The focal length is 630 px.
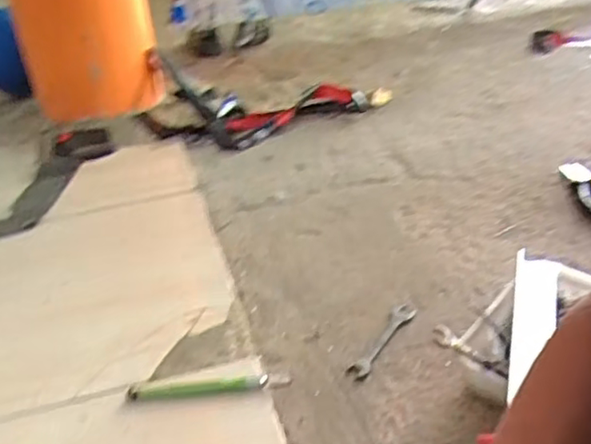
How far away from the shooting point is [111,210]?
991 mm

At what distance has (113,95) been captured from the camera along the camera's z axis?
1419 mm

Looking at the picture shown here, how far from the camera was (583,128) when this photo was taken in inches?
49.32

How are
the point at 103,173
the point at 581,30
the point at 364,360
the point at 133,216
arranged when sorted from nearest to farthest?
1. the point at 364,360
2. the point at 133,216
3. the point at 103,173
4. the point at 581,30

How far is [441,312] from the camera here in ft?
2.57

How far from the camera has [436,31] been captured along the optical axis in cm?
184.0

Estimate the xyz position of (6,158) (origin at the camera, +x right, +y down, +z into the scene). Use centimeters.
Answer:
(-55.3, -12.3, 118.5)

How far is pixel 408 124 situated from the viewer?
4.227ft

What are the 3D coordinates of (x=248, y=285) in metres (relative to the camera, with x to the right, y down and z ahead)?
(-0.064, 0.085, 0.845)

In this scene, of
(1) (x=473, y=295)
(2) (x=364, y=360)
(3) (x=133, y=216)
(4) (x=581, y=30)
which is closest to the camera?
(2) (x=364, y=360)

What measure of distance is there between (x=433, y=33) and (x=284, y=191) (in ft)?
3.29

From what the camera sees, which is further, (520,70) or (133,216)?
(520,70)

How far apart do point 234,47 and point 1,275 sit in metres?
1.10

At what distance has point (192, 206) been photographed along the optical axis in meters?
1.02

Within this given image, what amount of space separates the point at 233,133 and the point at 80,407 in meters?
0.73

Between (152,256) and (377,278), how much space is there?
0.31 m

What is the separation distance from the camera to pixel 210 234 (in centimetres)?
94.9

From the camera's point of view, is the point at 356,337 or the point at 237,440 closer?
the point at 237,440

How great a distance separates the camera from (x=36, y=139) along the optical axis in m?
1.25

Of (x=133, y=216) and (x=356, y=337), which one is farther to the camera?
(x=133, y=216)

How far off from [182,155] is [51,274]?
0.39m

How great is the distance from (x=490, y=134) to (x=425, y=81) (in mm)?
322

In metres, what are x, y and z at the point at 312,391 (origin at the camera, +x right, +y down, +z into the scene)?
(0.018, 0.183, 0.679)
